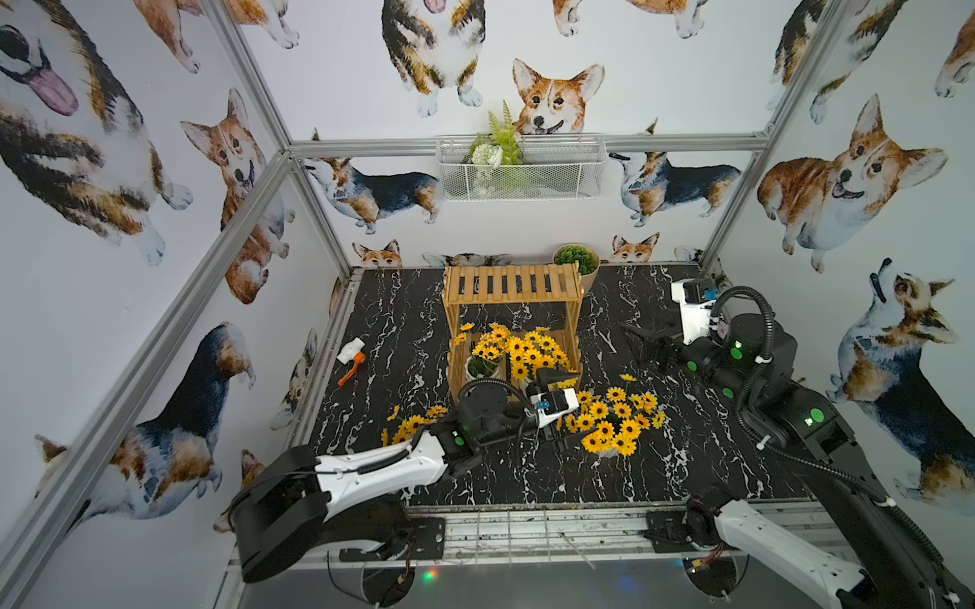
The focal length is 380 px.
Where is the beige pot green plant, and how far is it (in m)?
(587, 260), 1.110 m
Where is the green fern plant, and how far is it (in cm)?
(499, 146), 83.3 cm
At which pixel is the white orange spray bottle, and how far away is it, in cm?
(353, 352), 100.6 cm
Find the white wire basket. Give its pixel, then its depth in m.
(574, 170), 0.870 m
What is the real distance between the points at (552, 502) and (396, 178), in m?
0.87
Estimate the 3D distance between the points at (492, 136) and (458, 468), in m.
0.66
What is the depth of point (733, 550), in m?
0.73
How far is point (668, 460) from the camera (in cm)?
85.1
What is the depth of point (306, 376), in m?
1.04
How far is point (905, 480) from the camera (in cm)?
65.6
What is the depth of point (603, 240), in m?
1.22
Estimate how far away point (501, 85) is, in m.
0.86
